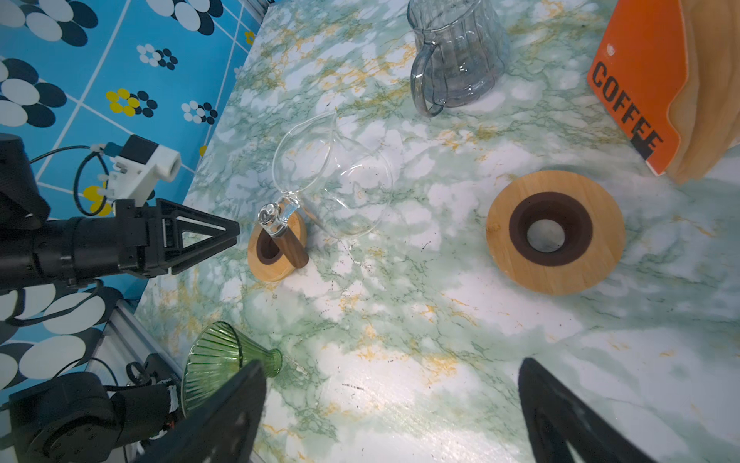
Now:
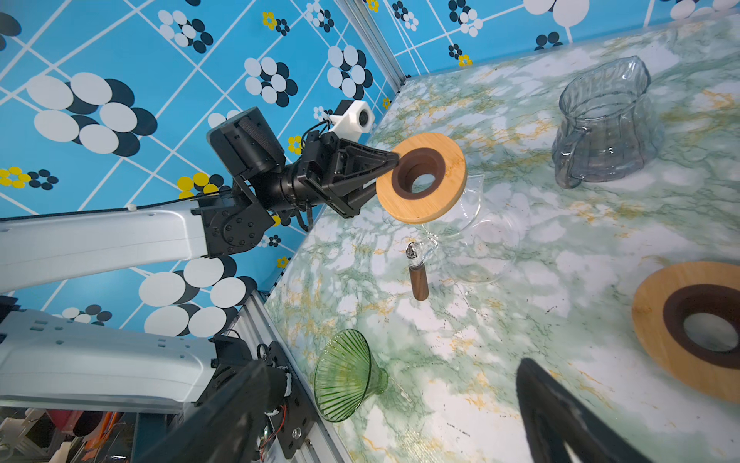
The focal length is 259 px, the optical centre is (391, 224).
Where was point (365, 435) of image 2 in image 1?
[266, 422]
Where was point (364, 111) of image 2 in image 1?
moved
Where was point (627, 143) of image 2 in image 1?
[476, 58]
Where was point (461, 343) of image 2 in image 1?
[348, 301]
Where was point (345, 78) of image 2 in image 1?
[178, 3]
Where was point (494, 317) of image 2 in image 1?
[377, 266]
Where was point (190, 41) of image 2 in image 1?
out of view
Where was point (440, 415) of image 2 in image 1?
[335, 378]
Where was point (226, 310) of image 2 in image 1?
[80, 335]
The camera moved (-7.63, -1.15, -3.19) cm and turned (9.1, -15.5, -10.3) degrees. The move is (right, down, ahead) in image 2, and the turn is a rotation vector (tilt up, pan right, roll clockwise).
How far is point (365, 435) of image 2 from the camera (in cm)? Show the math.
Same point in image 1: (266, 422)
Lens distortion: small, but non-square pixels can throw off triangulation
Depth ≈ 34.6 cm
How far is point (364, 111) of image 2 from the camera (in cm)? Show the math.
Same point in image 1: it moved, so can't triangulate
Depth ≈ 34.9 cm
